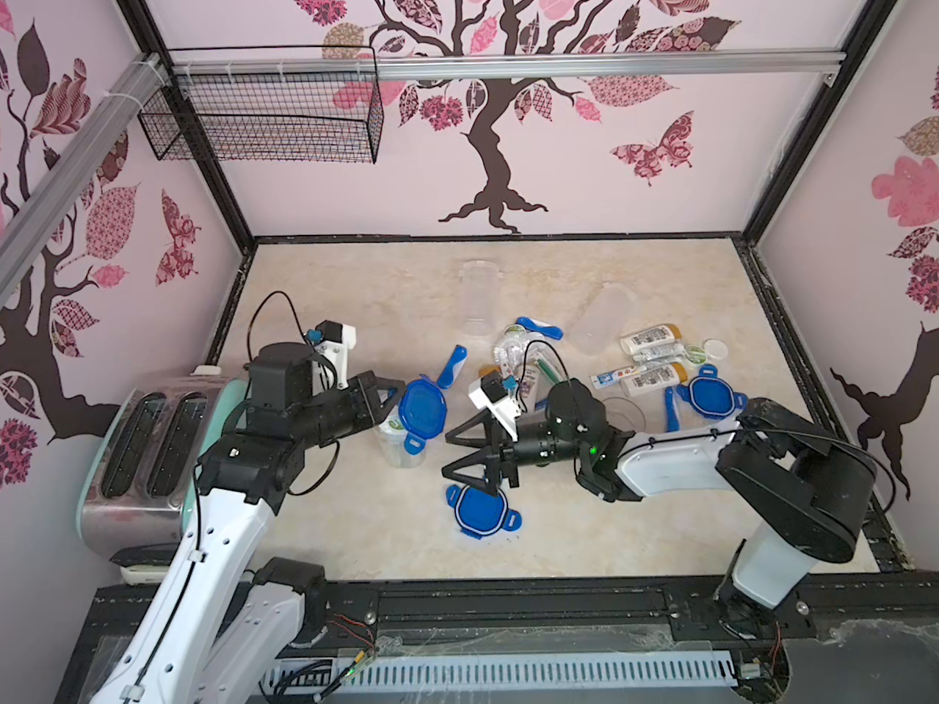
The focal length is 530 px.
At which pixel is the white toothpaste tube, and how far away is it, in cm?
(598, 380), 99.6 cm
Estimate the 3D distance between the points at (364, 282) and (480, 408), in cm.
54.3
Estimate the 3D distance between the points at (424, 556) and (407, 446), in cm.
21.1
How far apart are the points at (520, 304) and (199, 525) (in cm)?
74.9
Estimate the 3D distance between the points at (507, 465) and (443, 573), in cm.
23.7
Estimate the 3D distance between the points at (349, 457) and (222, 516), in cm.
45.3
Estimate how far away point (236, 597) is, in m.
0.482
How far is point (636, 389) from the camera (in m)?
0.970
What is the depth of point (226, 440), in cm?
53.4
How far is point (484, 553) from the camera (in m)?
0.816
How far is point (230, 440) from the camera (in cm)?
53.4
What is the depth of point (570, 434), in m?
0.682
